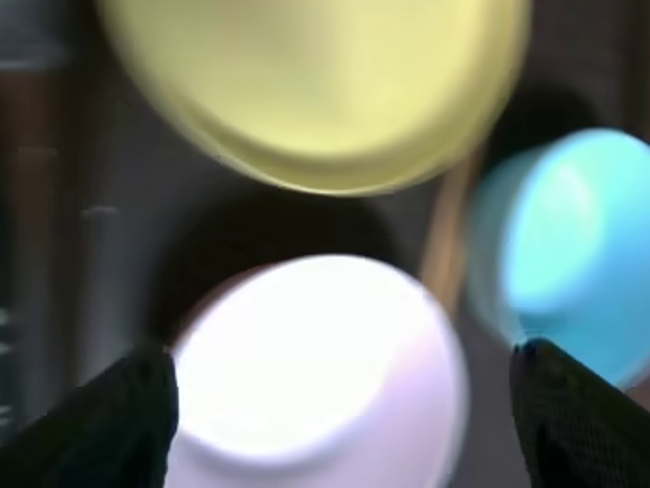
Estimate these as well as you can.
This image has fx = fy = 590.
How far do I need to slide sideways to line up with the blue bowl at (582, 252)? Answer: Right by 13.1 cm.
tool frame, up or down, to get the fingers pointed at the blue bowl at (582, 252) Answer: Down.
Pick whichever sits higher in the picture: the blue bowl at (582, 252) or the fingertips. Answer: The blue bowl at (582, 252).
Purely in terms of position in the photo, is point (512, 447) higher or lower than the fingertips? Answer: Lower.
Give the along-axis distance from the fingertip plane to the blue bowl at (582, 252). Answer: 19.4 cm.
